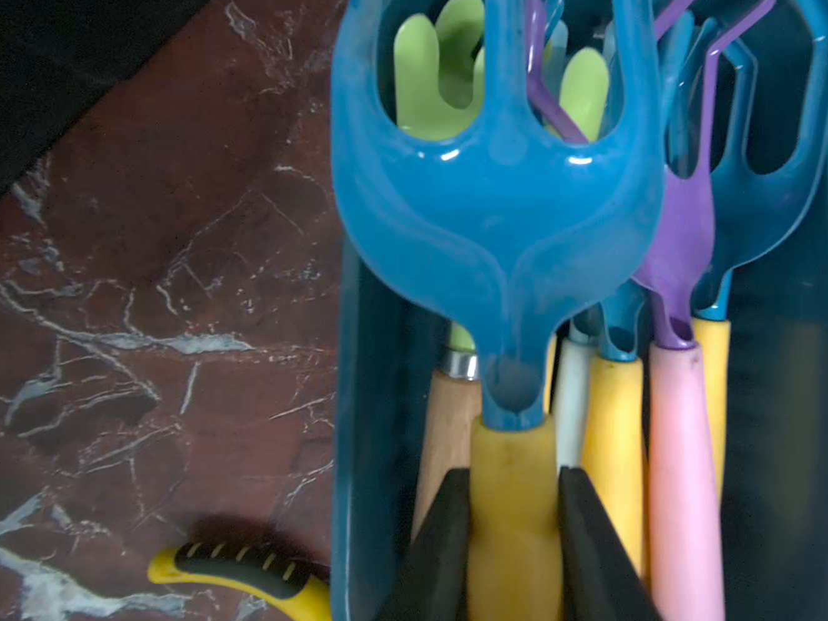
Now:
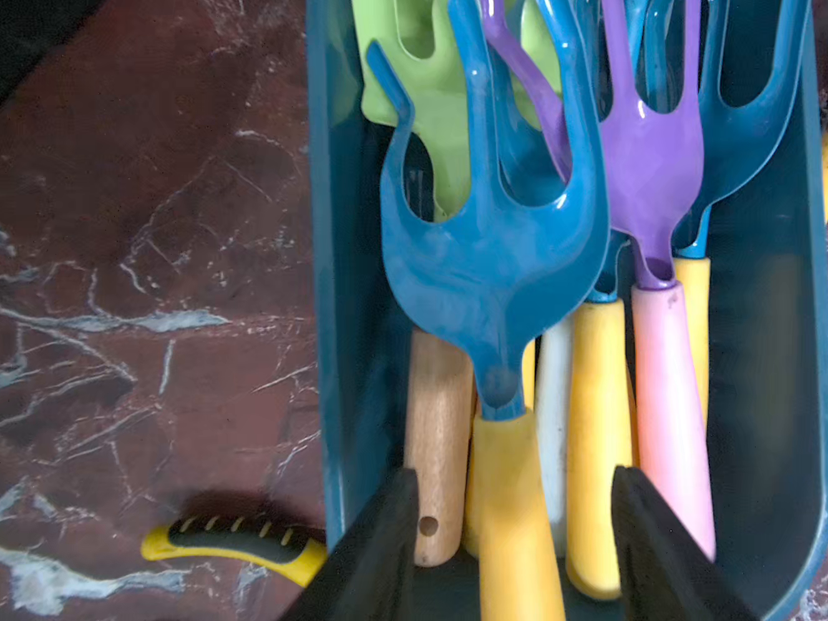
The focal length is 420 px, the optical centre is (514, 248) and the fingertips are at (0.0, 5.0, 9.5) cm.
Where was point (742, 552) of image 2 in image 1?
out of view
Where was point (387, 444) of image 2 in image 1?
[395, 488]
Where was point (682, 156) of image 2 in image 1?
[699, 222]
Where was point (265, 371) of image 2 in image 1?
[282, 400]
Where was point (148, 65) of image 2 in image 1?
[201, 101]
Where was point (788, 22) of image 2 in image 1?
[815, 97]
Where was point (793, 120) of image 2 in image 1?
[819, 190]
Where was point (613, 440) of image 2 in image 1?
[623, 502]
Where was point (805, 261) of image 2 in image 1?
out of view
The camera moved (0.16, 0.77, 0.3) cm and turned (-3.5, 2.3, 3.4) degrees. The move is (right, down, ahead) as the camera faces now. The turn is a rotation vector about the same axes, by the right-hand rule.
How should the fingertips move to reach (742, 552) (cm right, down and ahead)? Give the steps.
In image 1: out of view, so can't triangulate
Estimated depth ≈ 15.7 cm
Right of the camera ≈ 8.5 cm
Down from the camera ≈ 10.7 cm
From the fingertips = (right, down, depth) - fingertips = (8.5, 10.7, 15.7) - (0.0, 5.0, 9.5) = (8.5, 5.7, 6.2) cm
Would the fingertips close on that exact spot? no
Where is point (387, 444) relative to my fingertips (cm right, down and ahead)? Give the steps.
In image 1: (395, 488)
Lens distortion: small, but non-square pixels can throw off triangulation
Estimated depth ≈ 15.4 cm
Right of the camera ≈ -4.7 cm
Down from the camera ≈ 6.7 cm
From the fingertips = (right, down, depth) - fingertips = (-4.7, 6.7, 15.4) - (0.0, 5.0, 9.5) = (-4.7, 1.7, 5.9) cm
Would the fingertips close on that exact spot? no
